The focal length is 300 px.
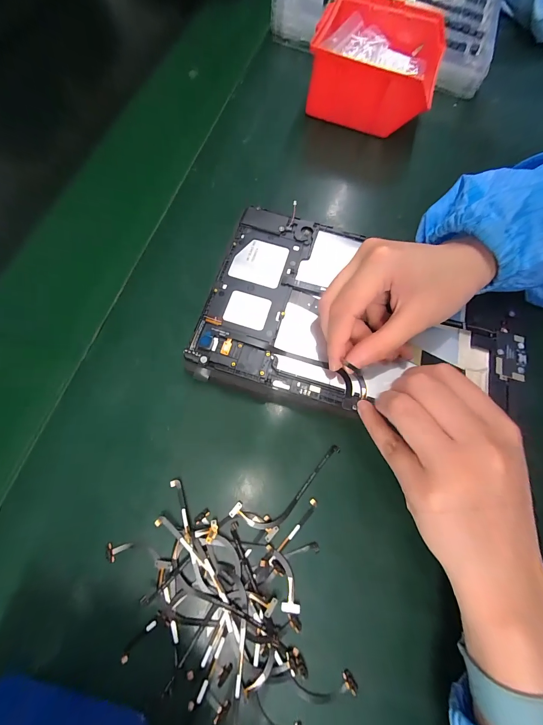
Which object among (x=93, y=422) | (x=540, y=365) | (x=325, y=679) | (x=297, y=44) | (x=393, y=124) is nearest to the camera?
(x=325, y=679)

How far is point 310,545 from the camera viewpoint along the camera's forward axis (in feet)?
0.697

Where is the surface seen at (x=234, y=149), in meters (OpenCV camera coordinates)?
(-0.042, -0.240, 0.314)

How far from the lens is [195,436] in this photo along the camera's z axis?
0.750ft

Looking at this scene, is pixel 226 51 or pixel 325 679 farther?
pixel 226 51

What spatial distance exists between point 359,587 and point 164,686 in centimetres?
12.9

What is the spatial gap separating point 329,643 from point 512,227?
0.287m

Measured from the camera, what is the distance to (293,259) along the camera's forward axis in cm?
24.8

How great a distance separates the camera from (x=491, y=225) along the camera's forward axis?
191 millimetres

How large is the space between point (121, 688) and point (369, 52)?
0.568 metres

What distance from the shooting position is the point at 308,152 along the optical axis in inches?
12.72

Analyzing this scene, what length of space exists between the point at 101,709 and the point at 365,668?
0.151m

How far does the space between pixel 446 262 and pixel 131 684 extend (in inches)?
12.45

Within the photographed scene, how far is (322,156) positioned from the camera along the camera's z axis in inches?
12.79

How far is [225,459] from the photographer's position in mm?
226

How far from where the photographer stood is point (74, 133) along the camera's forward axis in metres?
0.790

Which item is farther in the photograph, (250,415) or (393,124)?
(393,124)

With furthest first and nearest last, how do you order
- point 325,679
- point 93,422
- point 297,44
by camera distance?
point 297,44 > point 93,422 > point 325,679

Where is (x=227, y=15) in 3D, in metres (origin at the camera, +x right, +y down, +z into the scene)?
(-0.064, -0.498, 0.387)

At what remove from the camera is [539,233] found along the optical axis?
0.632 feet

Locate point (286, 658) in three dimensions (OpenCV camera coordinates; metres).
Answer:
(0.009, 0.176, 0.195)

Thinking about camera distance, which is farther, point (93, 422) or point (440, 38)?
point (440, 38)

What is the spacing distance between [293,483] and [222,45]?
0.557m
